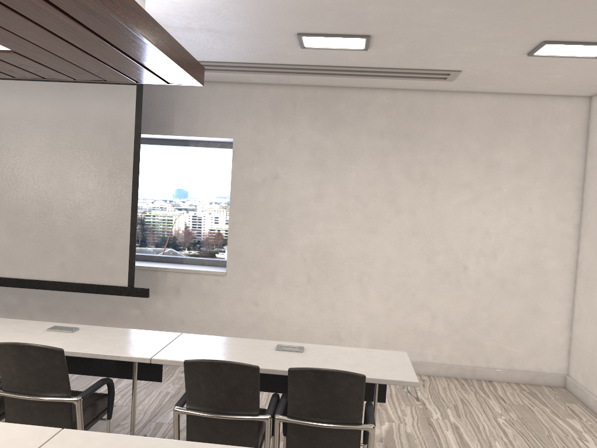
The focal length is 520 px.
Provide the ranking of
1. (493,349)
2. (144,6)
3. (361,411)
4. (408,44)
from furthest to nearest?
(493,349) > (408,44) > (144,6) > (361,411)

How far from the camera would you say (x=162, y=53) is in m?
2.73

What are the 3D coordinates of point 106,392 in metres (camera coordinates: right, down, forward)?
(-1.63, 1.44, 4.41)

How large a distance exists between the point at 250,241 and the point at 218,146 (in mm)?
1188

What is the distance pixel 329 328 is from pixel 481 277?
5.43ft

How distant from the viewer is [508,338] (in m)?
5.30

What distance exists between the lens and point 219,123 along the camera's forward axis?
5482mm

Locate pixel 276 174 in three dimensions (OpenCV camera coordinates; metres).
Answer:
(-0.24, -0.53, 5.45)

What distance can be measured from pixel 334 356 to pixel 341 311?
227 centimetres

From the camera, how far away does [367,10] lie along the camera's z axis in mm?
3206

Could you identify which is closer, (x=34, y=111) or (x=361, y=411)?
(x=361, y=411)

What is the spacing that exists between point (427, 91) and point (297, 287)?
2.42 metres

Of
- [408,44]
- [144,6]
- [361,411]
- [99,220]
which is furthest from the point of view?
[99,220]

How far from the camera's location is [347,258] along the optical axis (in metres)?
5.42

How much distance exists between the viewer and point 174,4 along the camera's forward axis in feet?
10.8

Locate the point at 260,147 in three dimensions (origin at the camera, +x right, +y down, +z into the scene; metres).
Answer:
(-0.40, -0.81, 5.45)

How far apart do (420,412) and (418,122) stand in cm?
280

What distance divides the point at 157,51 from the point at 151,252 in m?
3.71

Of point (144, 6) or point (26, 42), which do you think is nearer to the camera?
point (26, 42)

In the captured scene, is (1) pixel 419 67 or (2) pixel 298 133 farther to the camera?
(2) pixel 298 133

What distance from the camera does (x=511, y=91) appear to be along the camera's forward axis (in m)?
5.10

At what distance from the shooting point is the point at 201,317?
5585mm

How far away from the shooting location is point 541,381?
207 inches
